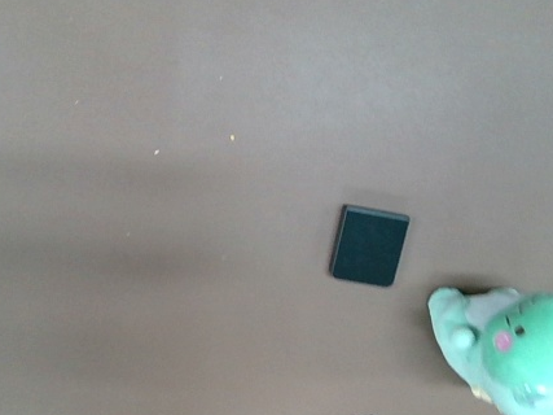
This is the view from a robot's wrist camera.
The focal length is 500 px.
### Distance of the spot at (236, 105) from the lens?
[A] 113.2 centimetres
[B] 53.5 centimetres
B

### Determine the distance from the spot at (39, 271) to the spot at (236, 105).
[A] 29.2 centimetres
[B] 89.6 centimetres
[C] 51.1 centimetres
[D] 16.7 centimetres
A

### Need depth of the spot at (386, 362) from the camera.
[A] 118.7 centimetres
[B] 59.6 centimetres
B

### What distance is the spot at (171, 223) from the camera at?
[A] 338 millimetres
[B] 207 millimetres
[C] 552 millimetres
C

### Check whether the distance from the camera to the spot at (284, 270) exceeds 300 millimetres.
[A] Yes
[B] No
A

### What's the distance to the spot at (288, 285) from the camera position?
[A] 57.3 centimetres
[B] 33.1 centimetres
A

